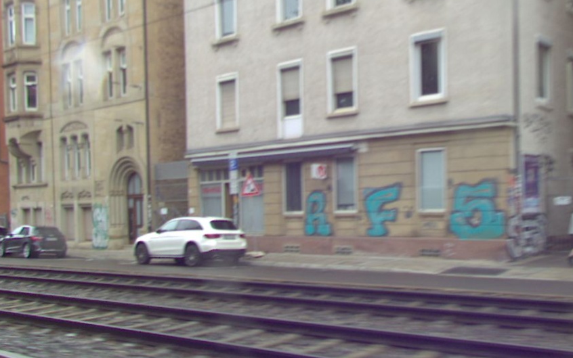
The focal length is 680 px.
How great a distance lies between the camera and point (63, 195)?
36053mm

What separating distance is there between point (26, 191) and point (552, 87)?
28849 millimetres

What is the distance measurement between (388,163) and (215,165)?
8.20 metres

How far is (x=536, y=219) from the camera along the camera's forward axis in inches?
802

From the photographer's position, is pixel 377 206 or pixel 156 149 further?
pixel 156 149

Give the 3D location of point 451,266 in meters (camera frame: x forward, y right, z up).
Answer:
(19.36, 4.83, -2.50)

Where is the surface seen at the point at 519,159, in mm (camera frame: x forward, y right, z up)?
(19432, 6837, 566)

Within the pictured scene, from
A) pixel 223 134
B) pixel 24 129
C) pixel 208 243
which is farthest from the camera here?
pixel 24 129

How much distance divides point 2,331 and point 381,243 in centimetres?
1402

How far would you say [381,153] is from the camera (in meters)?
22.1

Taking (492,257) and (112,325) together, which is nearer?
(112,325)

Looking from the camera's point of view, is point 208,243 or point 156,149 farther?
point 156,149

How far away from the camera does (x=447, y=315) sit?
9047 millimetres

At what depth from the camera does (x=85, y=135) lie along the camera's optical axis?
113ft

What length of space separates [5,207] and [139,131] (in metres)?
17.1

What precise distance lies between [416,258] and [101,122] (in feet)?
61.8

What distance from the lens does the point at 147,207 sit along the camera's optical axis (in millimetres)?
30969

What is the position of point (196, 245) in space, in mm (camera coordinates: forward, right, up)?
(22219, -2896, -2145)

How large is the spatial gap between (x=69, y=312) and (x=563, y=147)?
1689 cm

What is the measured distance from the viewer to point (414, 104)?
21134 millimetres

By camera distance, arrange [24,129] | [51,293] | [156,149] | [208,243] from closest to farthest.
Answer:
[51,293] → [208,243] → [156,149] → [24,129]

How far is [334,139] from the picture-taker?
23249 millimetres

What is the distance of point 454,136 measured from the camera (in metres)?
20.2
